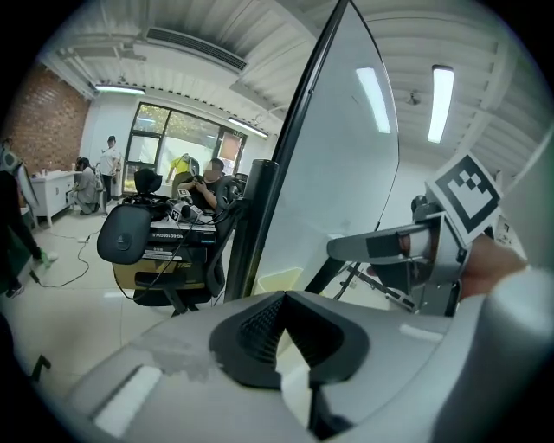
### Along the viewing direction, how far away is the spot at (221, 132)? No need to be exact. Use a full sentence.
The spot at (221, 132) lies at roughly 2.9 meters from the camera.

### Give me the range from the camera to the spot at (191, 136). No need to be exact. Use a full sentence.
Along the camera's viewing axis, the spot at (191, 136) is 2.5 meters out.

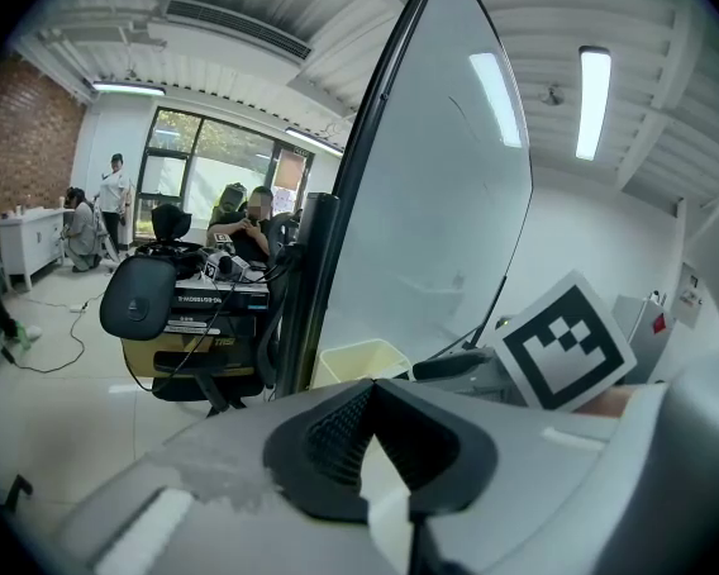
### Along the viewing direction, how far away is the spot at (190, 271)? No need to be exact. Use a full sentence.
The spot at (190, 271) lies at roughly 0.6 meters from the camera.

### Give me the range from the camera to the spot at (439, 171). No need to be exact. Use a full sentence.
Along the camera's viewing axis, the spot at (439, 171) is 0.2 meters out.

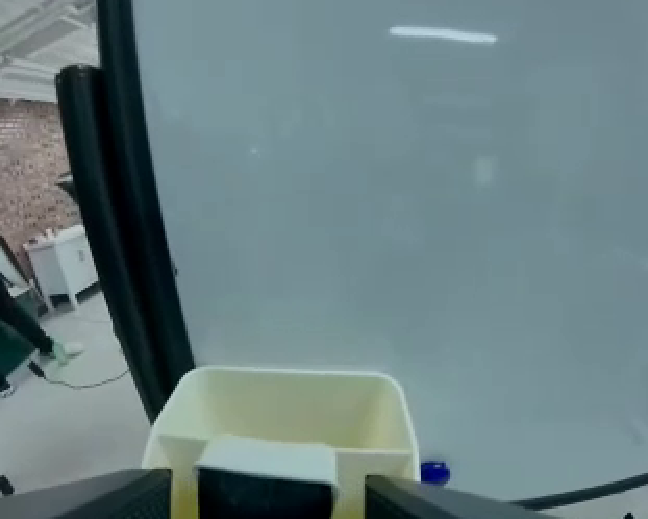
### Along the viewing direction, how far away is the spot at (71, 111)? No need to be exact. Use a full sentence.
The spot at (71, 111) lies at roughly 0.1 meters from the camera.

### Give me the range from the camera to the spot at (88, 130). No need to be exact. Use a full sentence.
Along the camera's viewing axis, the spot at (88, 130) is 0.1 meters out.

